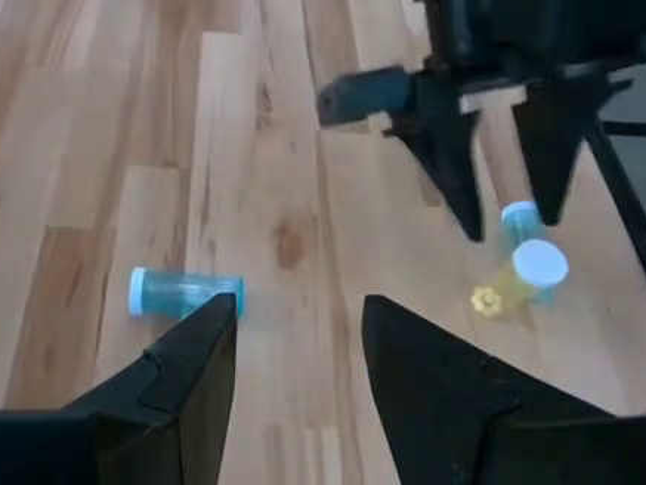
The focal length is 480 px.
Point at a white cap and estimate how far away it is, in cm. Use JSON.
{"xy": [538, 260], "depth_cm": 25.2}
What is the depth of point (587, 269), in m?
0.323
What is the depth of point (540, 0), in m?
0.197
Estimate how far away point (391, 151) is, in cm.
35.6
